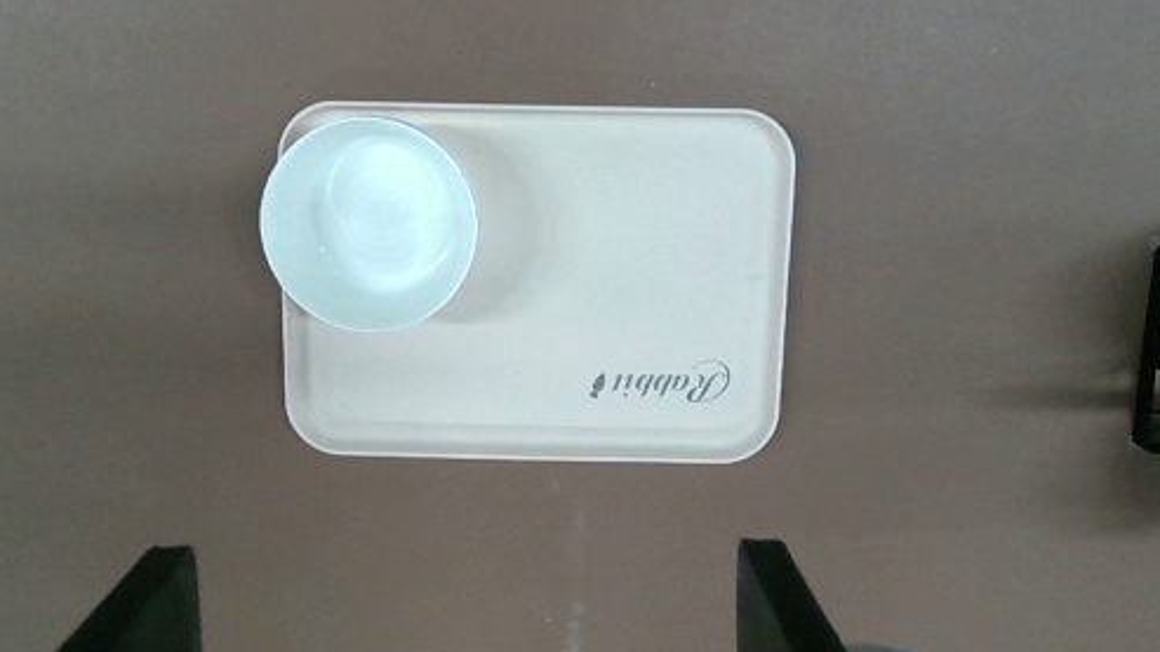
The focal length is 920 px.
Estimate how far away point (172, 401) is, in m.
0.585
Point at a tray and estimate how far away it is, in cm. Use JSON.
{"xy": [664, 253], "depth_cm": 56.1}
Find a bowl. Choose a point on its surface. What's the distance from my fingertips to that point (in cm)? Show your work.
Where the fingertips would meet: at (472, 559), depth ≈ 16.4 cm
Bowl: at (370, 222), depth ≈ 54.1 cm
Forward = object depth - fingertip depth = 54.1 - 16.4 = 37.7 cm
Right of the fingertips ≈ -8.4 cm
Down from the fingertips ≈ -5.8 cm
Distance = √(forward² + right² + down²) = √(37.7² + (-8.4)² + (-5.8)²) = 39.1 cm
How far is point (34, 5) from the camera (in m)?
0.543
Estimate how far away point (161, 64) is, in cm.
54.8
